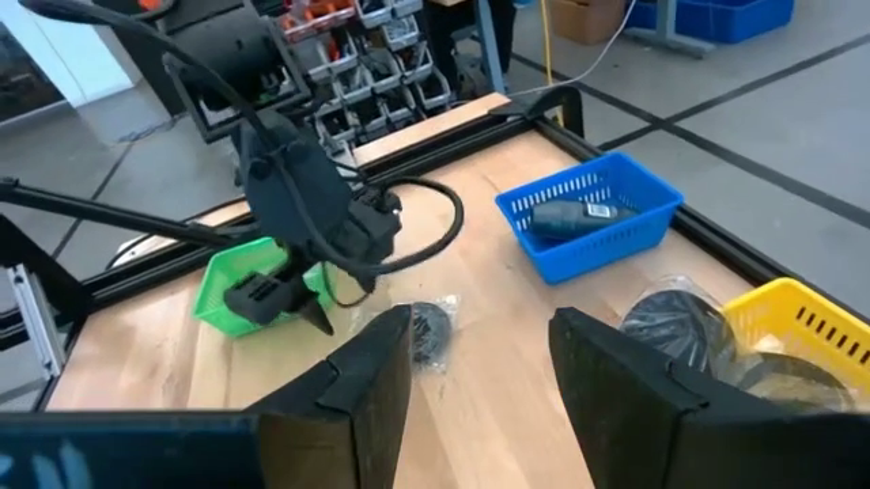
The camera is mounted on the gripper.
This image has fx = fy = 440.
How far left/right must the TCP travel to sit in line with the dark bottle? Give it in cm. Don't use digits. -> right: twelve centimetres
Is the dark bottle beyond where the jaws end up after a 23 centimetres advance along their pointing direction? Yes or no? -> yes
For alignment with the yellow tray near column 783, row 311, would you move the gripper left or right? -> right
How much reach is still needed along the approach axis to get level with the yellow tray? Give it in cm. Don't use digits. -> nineteen centimetres
